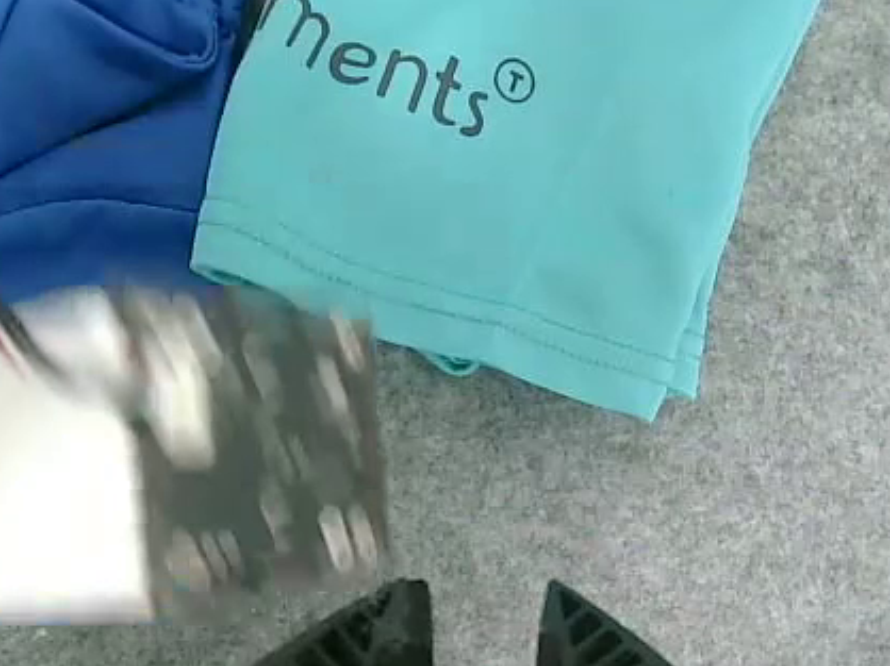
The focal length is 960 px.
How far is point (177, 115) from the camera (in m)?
0.240
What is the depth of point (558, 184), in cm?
25.5
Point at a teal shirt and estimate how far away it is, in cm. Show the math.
Position in the image: (524, 137)
Endpoints: (256, 34), (742, 189)
Apparent size = √((742 - 256)² + (189 - 34)²) = 510 px
True size ≈ 13.3 cm
Distance from the camera = focal length × true size / apparent size = 960 × 13.3 / 510 = 25.0 cm
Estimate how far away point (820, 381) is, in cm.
30.6
